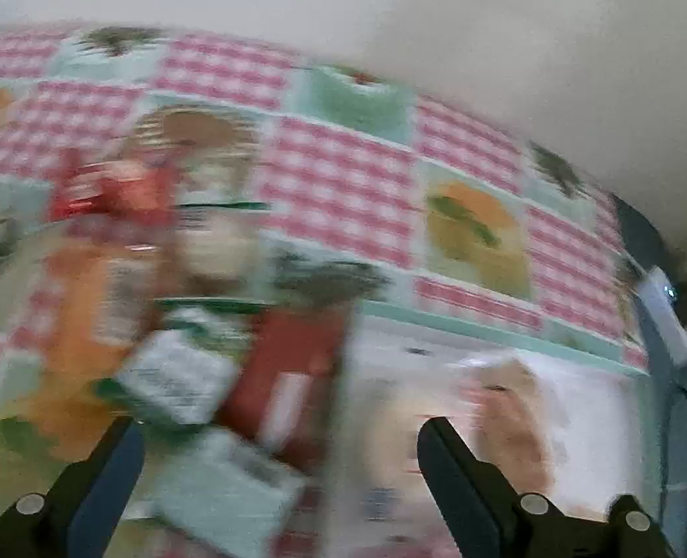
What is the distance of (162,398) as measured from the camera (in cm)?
14.7

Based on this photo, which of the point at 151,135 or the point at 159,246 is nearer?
the point at 159,246

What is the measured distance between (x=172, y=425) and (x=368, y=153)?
0.260 meters

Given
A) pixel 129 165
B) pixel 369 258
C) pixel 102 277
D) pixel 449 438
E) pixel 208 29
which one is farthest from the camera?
pixel 208 29

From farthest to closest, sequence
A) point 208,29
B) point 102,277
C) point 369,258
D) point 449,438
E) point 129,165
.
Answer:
point 208,29
point 369,258
point 129,165
point 102,277
point 449,438

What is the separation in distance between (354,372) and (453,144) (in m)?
0.259

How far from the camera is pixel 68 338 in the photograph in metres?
0.157

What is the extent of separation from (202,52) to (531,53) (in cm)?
33.4

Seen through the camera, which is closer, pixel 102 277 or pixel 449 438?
pixel 449 438

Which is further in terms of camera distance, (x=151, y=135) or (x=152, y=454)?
(x=151, y=135)

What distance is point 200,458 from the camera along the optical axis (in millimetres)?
158

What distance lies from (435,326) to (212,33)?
14.17 inches

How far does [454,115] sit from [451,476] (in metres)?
0.373

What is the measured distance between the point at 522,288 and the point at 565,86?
25.9 centimetres

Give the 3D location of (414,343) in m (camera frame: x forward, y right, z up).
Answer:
(0.210, 0.038, -0.034)

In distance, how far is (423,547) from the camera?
16.6cm

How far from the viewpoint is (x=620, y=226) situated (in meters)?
0.428

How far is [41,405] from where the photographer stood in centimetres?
16.5

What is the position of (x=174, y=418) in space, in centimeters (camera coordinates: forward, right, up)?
(14.6, -6.7, -5.6)

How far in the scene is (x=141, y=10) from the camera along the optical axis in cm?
32.5

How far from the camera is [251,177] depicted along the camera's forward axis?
11.12 inches

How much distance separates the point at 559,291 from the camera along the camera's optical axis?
328 millimetres

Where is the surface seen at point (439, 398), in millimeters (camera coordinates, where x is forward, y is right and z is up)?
(186, 48, -56)
